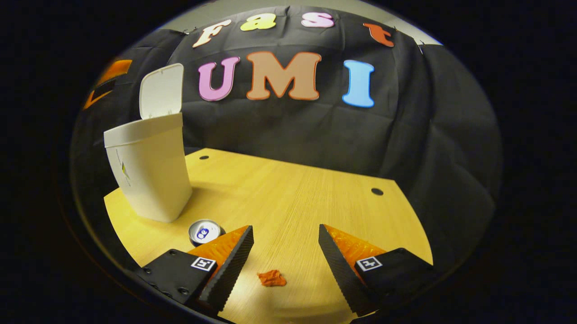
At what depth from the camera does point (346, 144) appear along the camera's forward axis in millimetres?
605

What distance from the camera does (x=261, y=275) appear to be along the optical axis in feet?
0.591

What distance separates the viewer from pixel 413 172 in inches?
22.47

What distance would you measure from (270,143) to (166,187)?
52.4 centimetres

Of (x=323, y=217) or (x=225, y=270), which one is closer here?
(x=225, y=270)

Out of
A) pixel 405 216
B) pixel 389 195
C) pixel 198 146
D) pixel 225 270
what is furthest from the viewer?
pixel 198 146

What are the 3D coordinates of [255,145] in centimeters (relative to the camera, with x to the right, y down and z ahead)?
(-14.6, -17.5, 70.4)

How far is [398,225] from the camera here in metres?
0.282

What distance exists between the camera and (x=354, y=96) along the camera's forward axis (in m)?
0.499

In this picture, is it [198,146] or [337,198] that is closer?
[337,198]

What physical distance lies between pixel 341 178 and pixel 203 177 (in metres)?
0.492

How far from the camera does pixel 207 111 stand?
0.668 metres

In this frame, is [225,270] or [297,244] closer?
[225,270]

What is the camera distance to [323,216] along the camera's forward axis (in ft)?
1.072

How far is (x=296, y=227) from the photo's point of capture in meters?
0.292

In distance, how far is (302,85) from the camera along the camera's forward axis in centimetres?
52.8

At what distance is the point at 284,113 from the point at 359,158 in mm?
407

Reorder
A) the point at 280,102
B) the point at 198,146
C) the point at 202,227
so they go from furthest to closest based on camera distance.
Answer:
the point at 198,146, the point at 280,102, the point at 202,227

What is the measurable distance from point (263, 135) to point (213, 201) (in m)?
0.445

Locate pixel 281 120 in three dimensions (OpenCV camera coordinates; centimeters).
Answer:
(-1.8, -28.2, 62.2)

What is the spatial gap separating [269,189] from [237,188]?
9.4 cm

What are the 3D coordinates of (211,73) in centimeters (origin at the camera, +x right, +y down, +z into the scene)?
(-41.3, -65.5, 55.4)

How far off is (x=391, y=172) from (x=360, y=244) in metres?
0.693
